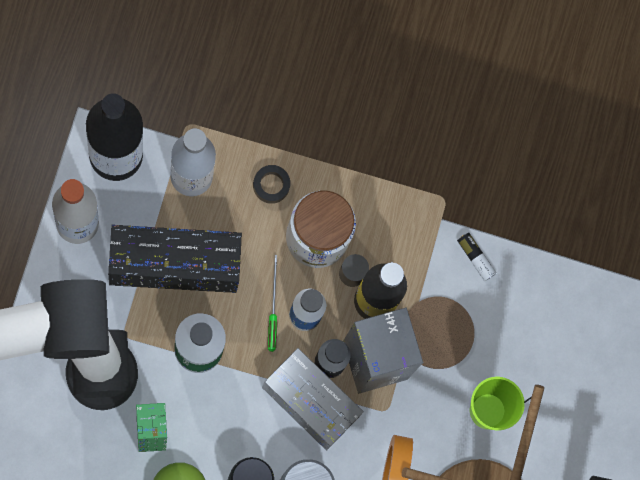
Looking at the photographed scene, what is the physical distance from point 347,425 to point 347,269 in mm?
219

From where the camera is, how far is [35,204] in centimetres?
396.0

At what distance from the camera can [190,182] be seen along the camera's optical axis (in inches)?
126.18

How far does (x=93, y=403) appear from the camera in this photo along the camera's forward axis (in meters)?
3.205

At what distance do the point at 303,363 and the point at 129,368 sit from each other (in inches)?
9.44

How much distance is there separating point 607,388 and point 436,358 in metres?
0.246

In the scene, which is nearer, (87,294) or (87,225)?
(87,294)

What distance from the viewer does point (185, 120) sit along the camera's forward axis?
400.4 centimetres

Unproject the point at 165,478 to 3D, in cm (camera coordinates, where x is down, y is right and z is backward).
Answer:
(32.2, -20.9, -316.4)

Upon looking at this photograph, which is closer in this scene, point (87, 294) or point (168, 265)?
point (87, 294)

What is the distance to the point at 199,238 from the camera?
3.191 m

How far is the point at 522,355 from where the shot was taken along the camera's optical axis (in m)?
3.296

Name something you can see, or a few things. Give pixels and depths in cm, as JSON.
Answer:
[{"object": "cylinder", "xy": [353, 270], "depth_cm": 324.5}, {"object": "box", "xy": [312, 399], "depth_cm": 319.0}]

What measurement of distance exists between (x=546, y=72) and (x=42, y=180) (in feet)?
2.917

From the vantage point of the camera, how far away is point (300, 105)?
13.202 ft

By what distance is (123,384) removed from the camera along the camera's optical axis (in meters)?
3.100

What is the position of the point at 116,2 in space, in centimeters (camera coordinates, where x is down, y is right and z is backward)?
(-40.9, -35.0, -403.2)

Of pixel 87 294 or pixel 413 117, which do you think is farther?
pixel 413 117
